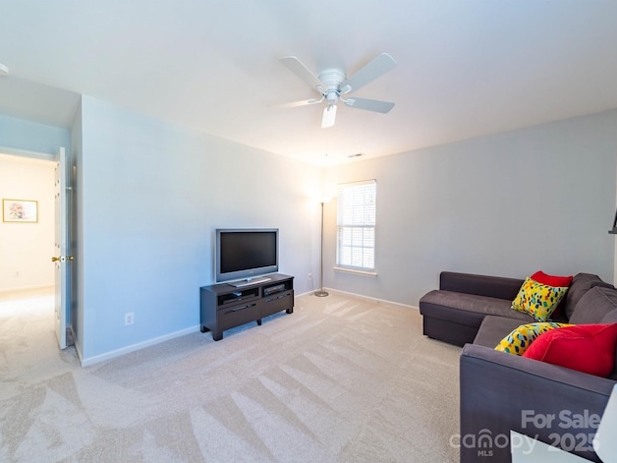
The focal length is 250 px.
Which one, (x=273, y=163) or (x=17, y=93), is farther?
(x=273, y=163)

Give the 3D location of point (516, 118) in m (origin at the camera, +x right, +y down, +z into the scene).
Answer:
(2.31, -1.25, 2.83)

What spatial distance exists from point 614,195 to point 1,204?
9285 millimetres

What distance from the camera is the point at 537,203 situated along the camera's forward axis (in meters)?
3.06

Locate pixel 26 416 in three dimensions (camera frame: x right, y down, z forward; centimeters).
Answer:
(-197, 129, 177)

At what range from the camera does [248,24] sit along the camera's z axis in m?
1.51

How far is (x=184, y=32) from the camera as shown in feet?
5.23

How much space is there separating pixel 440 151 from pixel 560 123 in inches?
49.4

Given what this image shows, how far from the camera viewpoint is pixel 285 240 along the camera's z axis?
447cm

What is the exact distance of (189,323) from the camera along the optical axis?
3176 mm

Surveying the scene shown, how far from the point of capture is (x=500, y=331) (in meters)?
2.11

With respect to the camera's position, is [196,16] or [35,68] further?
[35,68]

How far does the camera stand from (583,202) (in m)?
2.81

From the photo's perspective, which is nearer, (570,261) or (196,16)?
(196,16)

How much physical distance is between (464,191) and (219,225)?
345cm

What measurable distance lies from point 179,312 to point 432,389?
2.80 m

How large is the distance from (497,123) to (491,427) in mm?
3091

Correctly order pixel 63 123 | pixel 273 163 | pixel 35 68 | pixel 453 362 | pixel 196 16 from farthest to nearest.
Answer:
pixel 273 163 > pixel 63 123 > pixel 453 362 > pixel 35 68 > pixel 196 16

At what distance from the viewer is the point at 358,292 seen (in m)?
4.73

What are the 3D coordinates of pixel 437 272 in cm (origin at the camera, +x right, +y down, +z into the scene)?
(194, 62, 383)

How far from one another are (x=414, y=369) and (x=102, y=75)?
371 centimetres

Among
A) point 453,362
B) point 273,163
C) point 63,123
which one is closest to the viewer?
point 453,362

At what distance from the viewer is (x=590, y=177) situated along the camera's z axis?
2.77m
